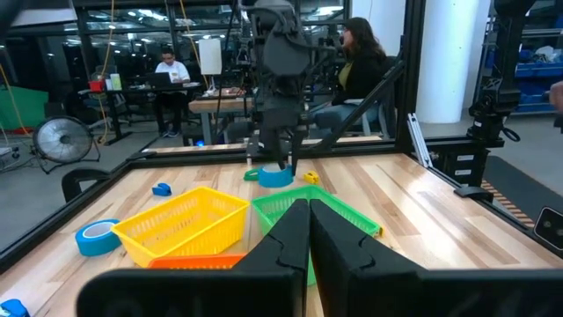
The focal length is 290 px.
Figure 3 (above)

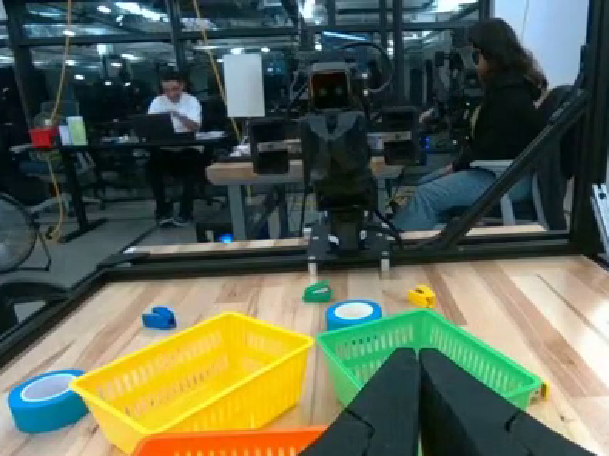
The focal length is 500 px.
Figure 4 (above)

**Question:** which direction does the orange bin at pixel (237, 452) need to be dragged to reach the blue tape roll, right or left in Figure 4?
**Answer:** left

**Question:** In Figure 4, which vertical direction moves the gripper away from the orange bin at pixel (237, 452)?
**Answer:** up

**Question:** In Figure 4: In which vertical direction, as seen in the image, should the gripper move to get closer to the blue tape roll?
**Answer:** down

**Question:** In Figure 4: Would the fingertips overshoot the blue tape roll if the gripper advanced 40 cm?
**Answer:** yes

